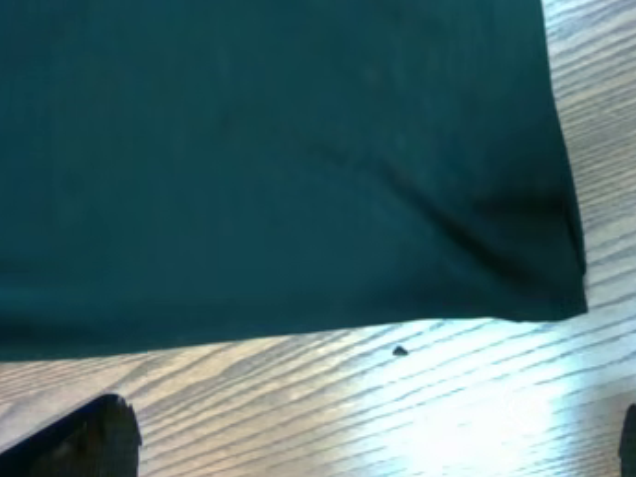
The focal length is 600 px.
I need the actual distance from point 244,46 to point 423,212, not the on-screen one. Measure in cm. 11.7 centimeters.
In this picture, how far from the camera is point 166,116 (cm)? 30.9 centimeters.
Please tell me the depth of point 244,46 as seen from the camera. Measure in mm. 286 millimeters.
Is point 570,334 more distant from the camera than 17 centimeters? Yes.
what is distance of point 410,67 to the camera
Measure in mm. 267 millimeters.
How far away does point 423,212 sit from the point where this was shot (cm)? 28.8 centimeters.
